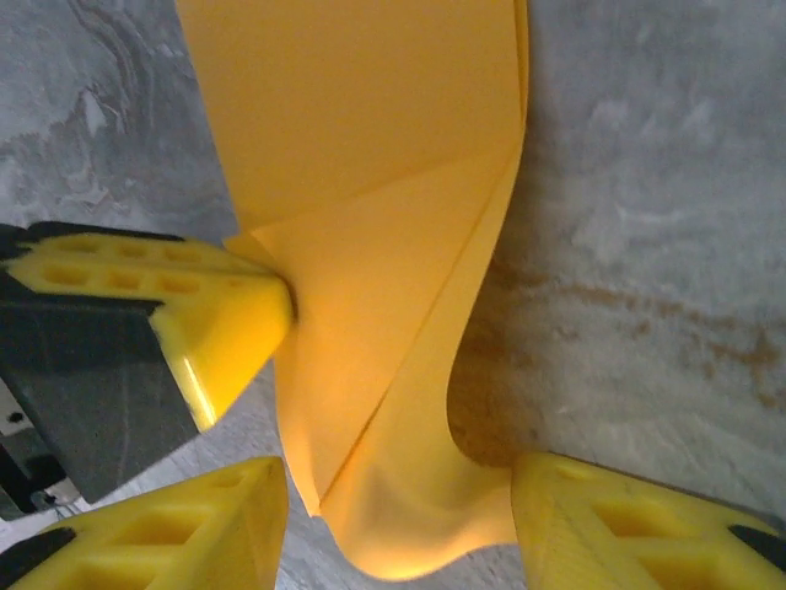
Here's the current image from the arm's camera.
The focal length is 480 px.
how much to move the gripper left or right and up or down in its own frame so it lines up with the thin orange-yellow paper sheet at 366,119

You'd move 0.7 centimeters left and 6.2 centimeters up.

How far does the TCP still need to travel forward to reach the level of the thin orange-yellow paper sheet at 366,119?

Around 3.9 centimeters to go.

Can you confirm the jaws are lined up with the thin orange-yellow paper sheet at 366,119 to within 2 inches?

No

